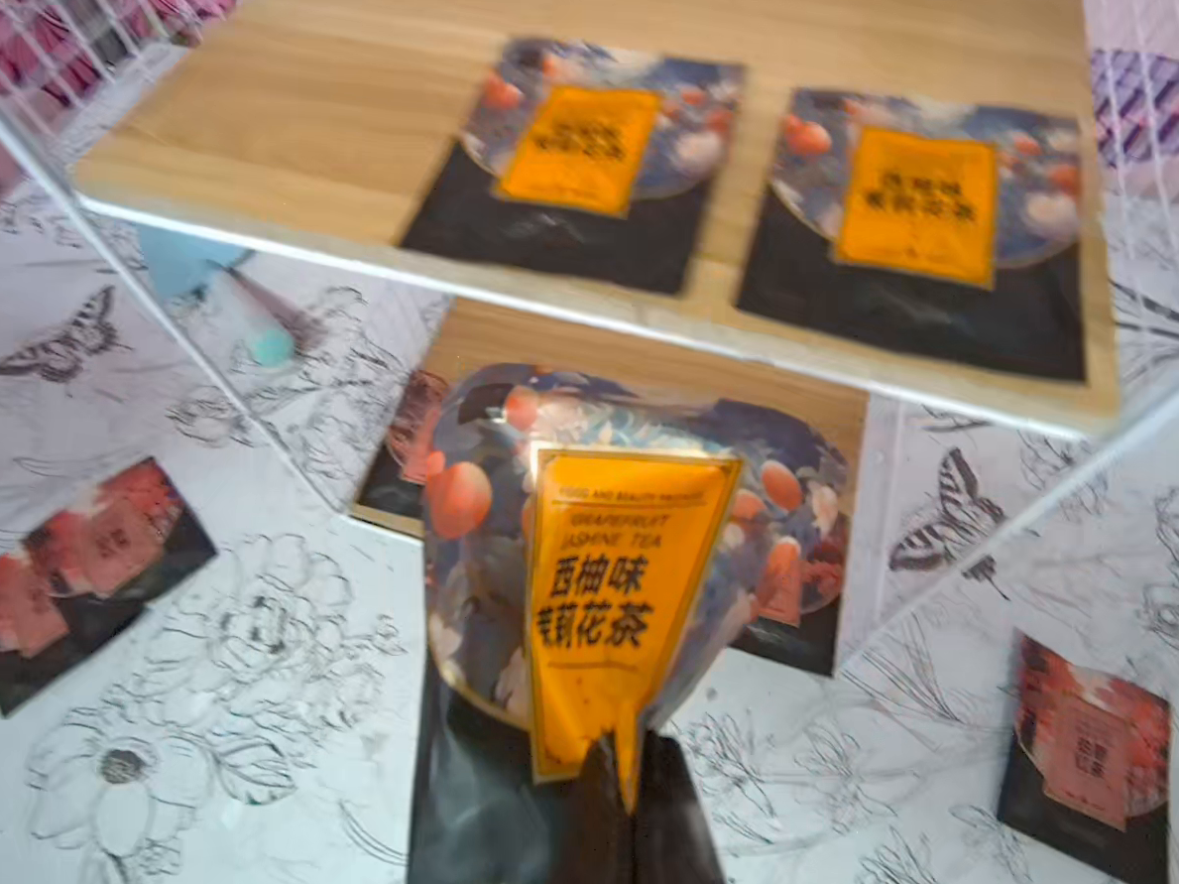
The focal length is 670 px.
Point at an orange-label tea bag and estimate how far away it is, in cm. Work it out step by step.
Position in the image: (921, 196)
Endpoints: (847, 192), (996, 216)
Size in the image = √((996 - 847)² + (216 - 192)²) = 151 px
True size ≈ 3.8 cm
Depth = focal length · true size / size in the image = 670 · 3.8 / 151 = 16.9 cm
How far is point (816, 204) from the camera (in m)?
0.179
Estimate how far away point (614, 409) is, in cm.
12.2
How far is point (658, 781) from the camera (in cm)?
8.3
